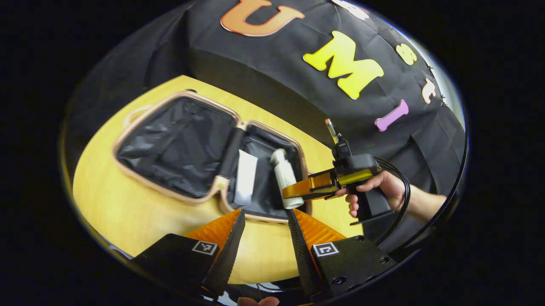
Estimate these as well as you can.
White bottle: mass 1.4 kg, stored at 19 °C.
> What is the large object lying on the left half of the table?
It is an open suitcase with a black lining.
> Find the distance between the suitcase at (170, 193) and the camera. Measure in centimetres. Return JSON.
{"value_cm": 18}
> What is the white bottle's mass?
The white bottle's mass is 1.4 kg.
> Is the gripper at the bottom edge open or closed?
It is open.
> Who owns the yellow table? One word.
Unknown
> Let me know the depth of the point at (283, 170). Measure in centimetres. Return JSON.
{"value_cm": 36}
